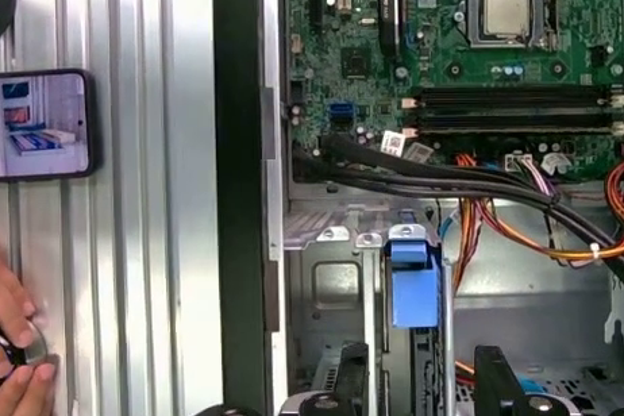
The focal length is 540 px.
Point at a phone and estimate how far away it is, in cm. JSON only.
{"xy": [26, 124], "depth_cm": 38.5}
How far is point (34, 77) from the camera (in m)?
0.38
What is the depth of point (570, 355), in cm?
40.4
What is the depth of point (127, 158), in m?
0.40
